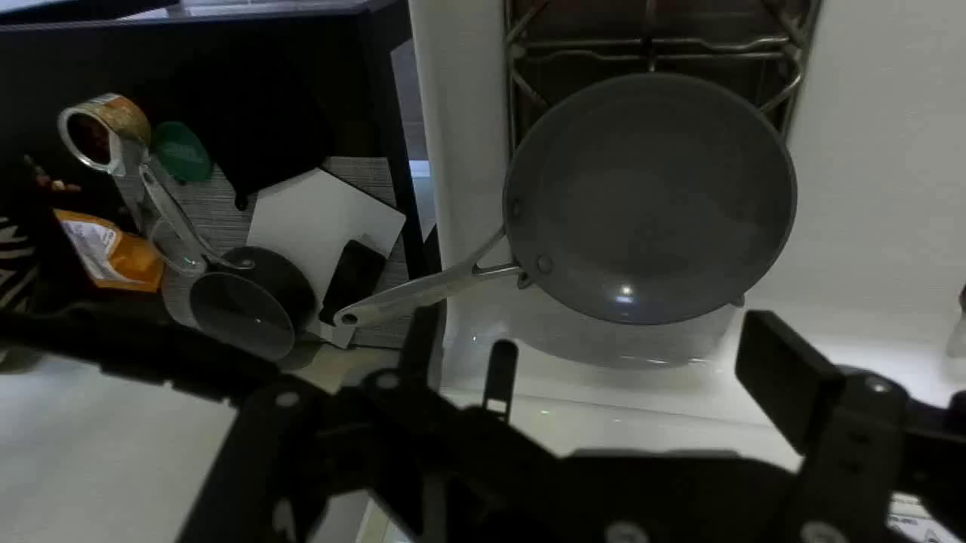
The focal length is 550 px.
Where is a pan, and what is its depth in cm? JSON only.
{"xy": [649, 187], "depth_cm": 44.5}
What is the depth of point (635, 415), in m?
0.576
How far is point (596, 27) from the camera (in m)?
0.419
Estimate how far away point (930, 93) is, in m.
0.393
